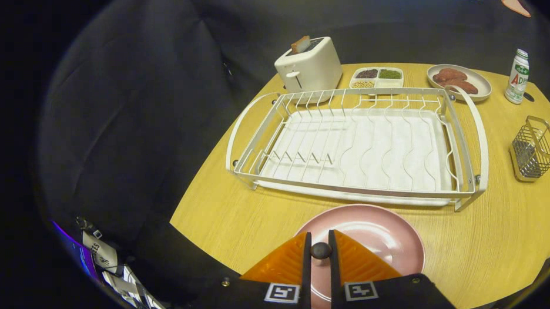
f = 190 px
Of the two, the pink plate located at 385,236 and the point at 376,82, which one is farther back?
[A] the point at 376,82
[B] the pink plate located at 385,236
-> A
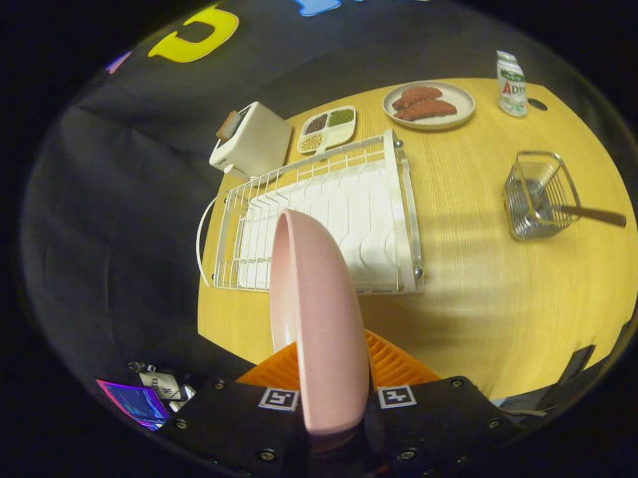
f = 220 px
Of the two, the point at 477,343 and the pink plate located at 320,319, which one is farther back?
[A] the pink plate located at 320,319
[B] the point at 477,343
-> B
